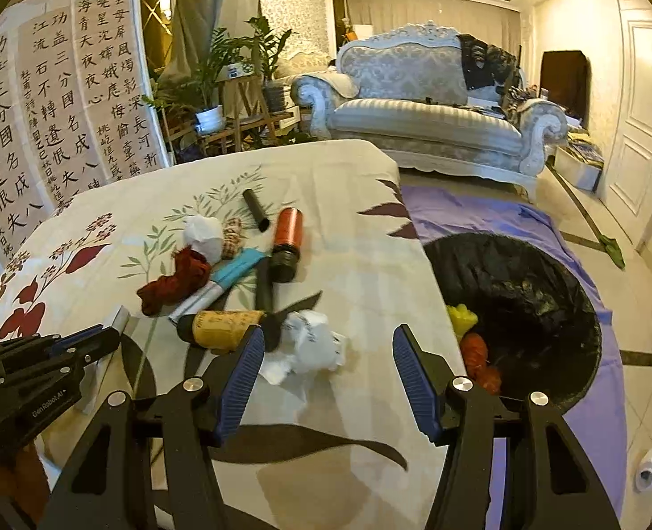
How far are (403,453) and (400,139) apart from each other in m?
1.786

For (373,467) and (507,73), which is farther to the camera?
(507,73)

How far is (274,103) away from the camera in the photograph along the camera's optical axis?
1.386 m

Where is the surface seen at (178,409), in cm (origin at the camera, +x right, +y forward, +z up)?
(-4.1, 6.1, -4.1)

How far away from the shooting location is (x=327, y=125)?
1717mm

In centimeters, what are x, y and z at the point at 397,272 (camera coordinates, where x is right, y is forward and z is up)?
(5.3, 20.0, -0.6)

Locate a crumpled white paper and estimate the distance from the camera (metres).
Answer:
(311, 340), 0.137 metres

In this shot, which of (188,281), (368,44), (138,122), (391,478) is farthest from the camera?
(368,44)

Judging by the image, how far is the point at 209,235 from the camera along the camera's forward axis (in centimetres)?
20.0

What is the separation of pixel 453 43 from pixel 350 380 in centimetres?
255.8

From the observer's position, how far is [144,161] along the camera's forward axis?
1.012m

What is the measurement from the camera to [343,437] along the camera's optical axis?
0.388 ft

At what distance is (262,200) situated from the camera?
30.5 cm

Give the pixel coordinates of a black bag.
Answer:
(534, 296)

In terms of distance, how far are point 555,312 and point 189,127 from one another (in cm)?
178.9

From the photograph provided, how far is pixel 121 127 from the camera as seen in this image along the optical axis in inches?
32.82

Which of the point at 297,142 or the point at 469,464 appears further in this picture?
the point at 297,142

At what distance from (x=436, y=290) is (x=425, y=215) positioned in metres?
1.280

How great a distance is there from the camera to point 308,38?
315.3 cm
